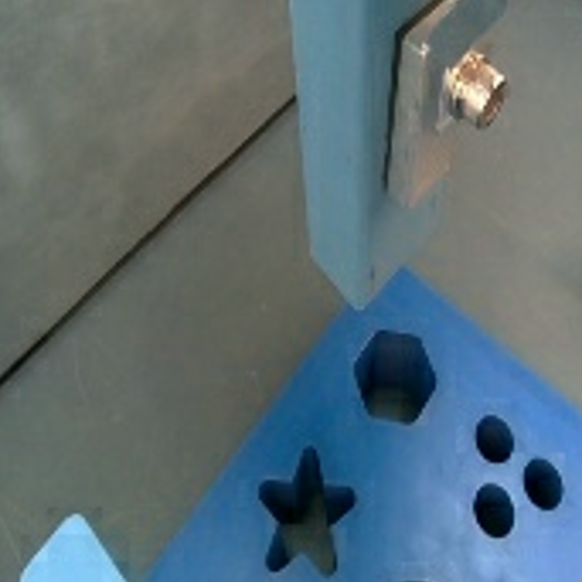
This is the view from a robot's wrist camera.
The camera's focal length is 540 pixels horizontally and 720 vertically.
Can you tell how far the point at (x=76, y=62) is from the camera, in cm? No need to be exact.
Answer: Approx. 37 centimetres.
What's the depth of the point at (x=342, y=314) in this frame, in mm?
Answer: Approx. 298 millimetres.
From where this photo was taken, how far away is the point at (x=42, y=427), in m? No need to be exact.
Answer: Approx. 0.34 metres.
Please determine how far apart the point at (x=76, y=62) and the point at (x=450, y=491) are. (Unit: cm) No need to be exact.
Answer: Approx. 31 centimetres.
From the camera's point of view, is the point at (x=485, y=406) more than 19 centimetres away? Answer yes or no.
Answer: Yes.
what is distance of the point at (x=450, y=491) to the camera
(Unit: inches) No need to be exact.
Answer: Approx. 10 inches.
